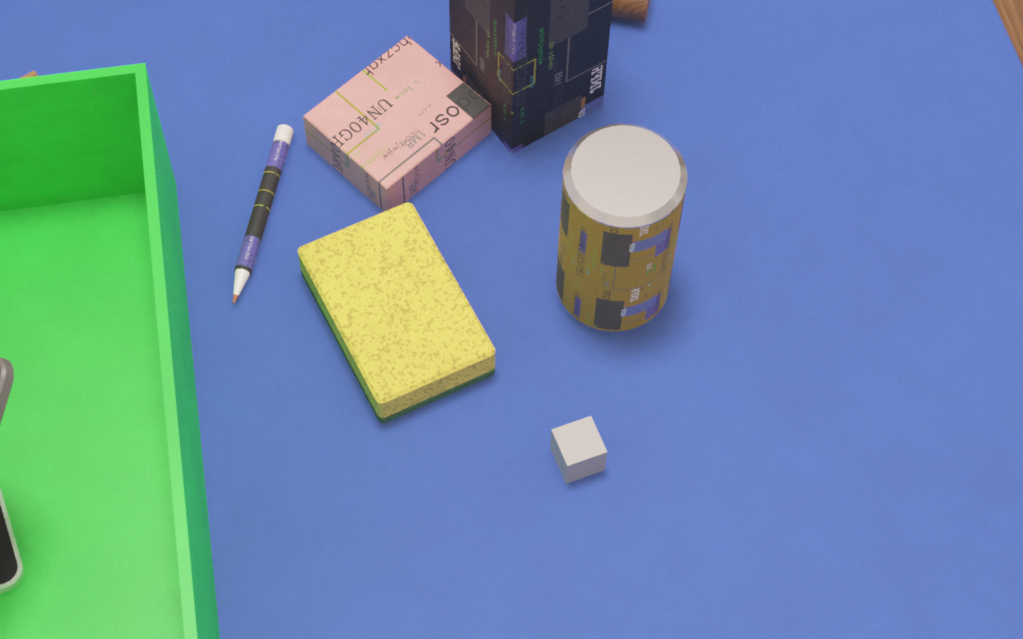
What's the distance to the cube near (578, 449) from the camera position in centimetres?
103.7 cm
How far is the can near (618, 226) from me, looking through this camera in centimetres?
99.5 cm
Give me the direct distance from the sponge near (396, 312) to the pen near (261, 208). (Unit: centimetres)
11.7 cm
How far is the pen near (261, 208) from where the picture was taken in centimetres?
112.5 cm
What is the depth value of the sponge near (396, 312) in centimetres?
107.1 cm
